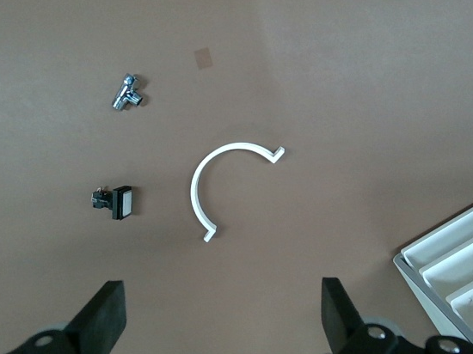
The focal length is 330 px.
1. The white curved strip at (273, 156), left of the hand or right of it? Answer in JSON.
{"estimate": "right"}
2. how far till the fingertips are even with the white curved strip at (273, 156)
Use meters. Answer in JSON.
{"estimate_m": 0.368}
